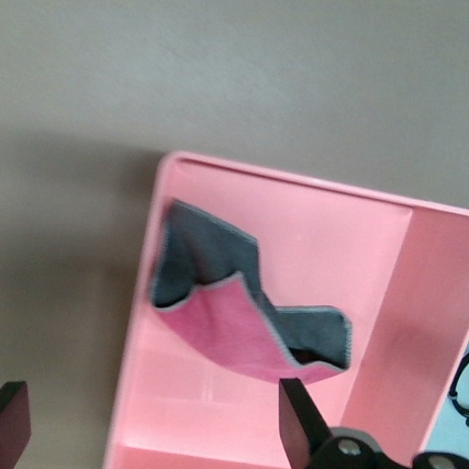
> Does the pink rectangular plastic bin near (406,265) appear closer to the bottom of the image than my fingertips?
No.
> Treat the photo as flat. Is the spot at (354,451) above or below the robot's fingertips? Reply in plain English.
The spot at (354,451) appears below the robot's fingertips in the photo.
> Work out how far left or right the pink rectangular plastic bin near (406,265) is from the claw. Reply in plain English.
The side offset from the fingertips to the pink rectangular plastic bin near (406,265) works out to 0.216 m right.
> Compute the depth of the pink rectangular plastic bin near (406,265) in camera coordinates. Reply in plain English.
The depth at the pink rectangular plastic bin near (406,265) is 0.386 m.
